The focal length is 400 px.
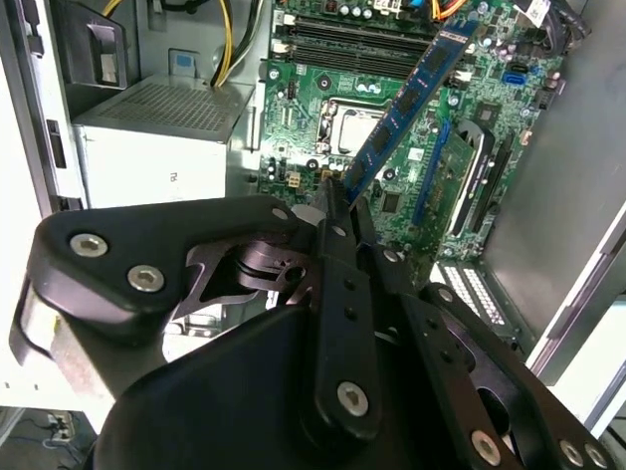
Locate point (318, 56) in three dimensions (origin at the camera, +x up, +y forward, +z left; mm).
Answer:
(146, 319, -5)

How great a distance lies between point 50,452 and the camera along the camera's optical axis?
206.5 cm

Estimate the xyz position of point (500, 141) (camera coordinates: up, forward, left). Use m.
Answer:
(0.086, 0.360, -0.172)

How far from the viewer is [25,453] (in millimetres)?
2027

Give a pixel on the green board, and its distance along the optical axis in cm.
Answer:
(313,106), 34.3 cm

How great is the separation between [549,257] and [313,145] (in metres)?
0.221

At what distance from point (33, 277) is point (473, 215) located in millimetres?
392

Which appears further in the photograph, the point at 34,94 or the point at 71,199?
the point at 71,199

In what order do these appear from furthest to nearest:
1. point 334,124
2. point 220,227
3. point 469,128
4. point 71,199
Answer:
1. point 334,124
2. point 469,128
3. point 71,199
4. point 220,227

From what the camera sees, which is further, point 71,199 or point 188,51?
point 188,51

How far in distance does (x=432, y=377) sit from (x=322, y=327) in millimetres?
23

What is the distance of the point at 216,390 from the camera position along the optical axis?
6.4 cm

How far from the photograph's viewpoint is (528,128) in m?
0.352

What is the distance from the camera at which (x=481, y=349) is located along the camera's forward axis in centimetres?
10.3

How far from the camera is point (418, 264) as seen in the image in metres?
0.381

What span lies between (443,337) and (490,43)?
30.7cm

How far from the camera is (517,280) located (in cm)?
36.2

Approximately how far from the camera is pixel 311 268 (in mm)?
104
